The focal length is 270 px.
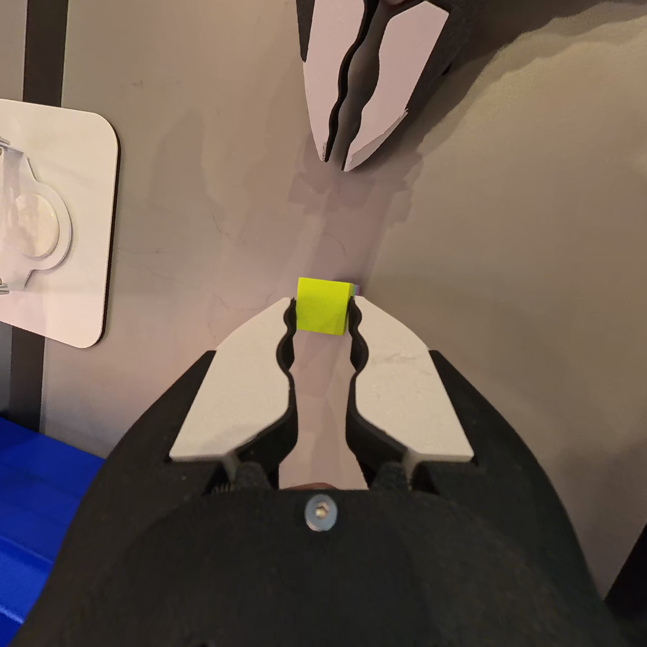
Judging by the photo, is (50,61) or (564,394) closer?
(564,394)

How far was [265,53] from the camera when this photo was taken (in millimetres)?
215

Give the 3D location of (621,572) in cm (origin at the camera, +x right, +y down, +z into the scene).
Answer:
(24.3, 20.3, 22.2)

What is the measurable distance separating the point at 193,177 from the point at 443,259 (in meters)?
0.225

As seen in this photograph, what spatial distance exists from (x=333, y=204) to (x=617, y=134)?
0.625ft

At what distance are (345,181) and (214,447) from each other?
213mm

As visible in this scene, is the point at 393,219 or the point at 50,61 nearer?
the point at 393,219

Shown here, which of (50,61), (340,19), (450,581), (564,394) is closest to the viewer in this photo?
(450,581)

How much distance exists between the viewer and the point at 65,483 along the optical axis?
0.855 ft

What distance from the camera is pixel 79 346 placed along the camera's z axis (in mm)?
287

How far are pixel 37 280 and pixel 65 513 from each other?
230 mm

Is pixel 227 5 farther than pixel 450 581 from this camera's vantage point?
Yes

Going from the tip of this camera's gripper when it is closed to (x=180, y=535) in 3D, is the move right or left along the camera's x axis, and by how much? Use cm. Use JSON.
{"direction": "left", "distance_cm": 2.4}

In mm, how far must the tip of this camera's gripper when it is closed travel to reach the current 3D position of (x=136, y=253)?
224

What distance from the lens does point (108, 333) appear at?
0.283 meters

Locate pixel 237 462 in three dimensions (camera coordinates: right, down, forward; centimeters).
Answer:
(-2.0, 3.2, 6.2)

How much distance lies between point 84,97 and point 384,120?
0.286 metres

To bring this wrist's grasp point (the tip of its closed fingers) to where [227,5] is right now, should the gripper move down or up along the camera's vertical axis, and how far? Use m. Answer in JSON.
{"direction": "up", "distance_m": 0.242}

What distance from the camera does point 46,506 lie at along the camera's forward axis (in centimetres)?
23.4

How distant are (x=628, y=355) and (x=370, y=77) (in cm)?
27.4

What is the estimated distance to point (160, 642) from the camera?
0.119ft

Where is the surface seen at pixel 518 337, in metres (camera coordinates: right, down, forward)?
(0.147, 0.010, 0.205)

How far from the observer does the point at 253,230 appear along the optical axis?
236 mm

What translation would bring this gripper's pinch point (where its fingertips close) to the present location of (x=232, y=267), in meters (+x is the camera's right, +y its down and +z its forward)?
(-0.083, -0.040, 0.102)

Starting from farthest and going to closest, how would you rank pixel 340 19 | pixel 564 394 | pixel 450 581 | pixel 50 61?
pixel 50 61 > pixel 564 394 > pixel 340 19 > pixel 450 581

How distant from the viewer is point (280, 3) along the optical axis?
0.208 meters

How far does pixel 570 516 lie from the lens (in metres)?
0.213
